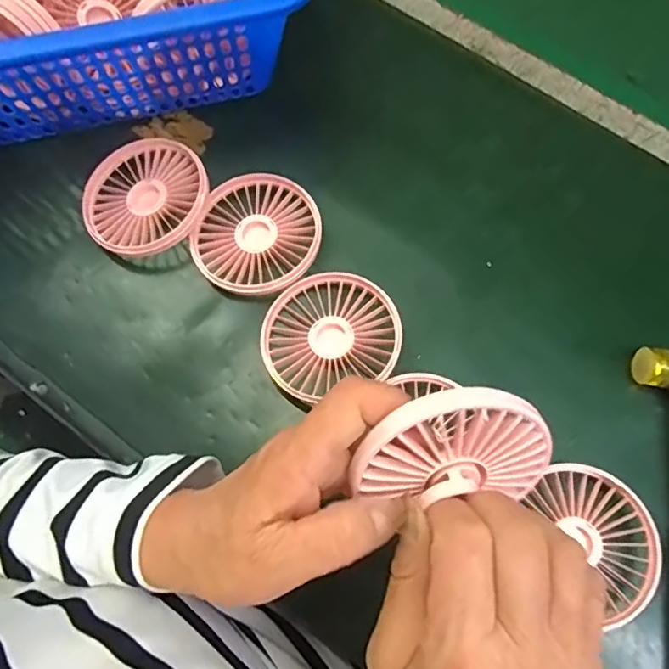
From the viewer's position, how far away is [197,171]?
1.241 ft

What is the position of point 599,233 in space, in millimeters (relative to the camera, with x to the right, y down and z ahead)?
(192, -73, 392)

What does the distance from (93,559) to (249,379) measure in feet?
0.46

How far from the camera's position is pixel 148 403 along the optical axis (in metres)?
0.35

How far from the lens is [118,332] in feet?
1.19

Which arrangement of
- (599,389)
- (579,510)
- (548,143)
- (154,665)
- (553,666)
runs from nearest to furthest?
(553,666) → (154,665) → (579,510) → (599,389) → (548,143)

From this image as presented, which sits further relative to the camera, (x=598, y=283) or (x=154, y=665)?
(x=598, y=283)

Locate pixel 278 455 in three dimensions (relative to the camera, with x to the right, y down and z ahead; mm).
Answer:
(-22, 48, 216)

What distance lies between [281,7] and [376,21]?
0.14 metres

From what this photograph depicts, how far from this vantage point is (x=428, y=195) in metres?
0.40

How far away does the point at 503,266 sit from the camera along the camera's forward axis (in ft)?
1.25

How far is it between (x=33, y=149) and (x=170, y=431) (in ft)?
0.85

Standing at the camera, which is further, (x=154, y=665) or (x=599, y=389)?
(x=599, y=389)

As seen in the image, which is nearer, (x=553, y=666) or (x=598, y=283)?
(x=553, y=666)

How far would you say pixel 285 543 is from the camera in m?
0.20

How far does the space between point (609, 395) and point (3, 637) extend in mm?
348

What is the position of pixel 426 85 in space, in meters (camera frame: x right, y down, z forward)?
(0.071, -0.193, 0.421)

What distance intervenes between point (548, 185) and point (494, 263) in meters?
0.08

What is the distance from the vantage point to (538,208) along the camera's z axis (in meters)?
0.40

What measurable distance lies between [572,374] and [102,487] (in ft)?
0.96

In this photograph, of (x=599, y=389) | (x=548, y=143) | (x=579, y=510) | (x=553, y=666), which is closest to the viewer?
(x=553, y=666)

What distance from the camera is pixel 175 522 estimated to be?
239 millimetres

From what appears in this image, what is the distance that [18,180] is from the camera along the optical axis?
43.3 centimetres
